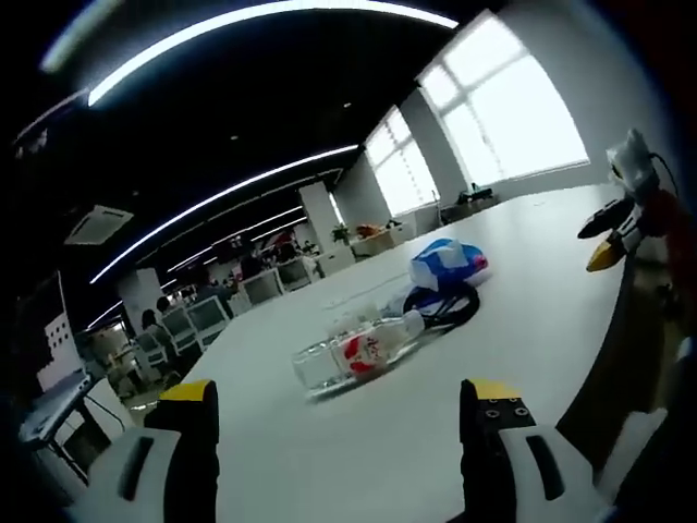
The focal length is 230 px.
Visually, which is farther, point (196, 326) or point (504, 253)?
point (196, 326)

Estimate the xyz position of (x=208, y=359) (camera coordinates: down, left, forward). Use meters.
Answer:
(0.254, 0.416, 0.574)

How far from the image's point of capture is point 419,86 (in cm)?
255.2

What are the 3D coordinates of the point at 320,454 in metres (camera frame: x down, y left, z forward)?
(0.168, 0.023, 0.166)

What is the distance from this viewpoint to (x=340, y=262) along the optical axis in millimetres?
3614

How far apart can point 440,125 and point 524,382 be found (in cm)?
362.6

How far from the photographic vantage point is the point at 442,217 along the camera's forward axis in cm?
300.0

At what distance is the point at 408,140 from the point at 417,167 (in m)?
0.539

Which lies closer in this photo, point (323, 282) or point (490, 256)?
point (490, 256)

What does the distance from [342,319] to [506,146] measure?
283.0 cm

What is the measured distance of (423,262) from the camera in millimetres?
411

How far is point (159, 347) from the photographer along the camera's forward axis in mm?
2393

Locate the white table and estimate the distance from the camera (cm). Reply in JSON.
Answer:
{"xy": [523, 283], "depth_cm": 30.6}

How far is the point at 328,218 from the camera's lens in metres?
5.305

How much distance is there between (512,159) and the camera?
184.3 centimetres

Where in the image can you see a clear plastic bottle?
[354, 357]

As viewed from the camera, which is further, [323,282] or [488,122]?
[488,122]

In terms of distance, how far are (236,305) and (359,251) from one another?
206.3 cm

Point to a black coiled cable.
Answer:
(449,306)

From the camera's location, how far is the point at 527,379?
145 millimetres
